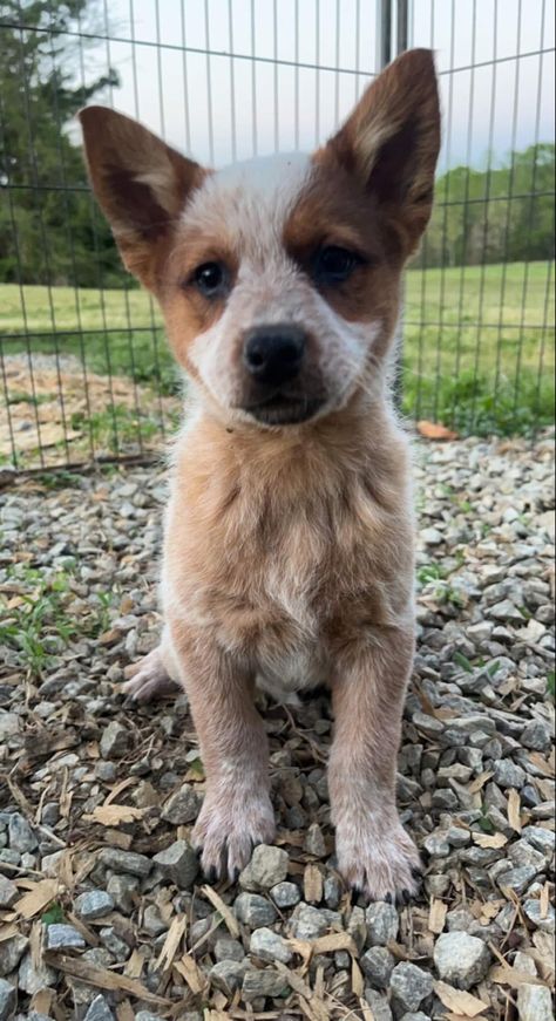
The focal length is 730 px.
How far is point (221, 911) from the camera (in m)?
0.304
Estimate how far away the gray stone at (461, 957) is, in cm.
28.8
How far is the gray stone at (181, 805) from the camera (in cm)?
34.8
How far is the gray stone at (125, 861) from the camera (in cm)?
31.4
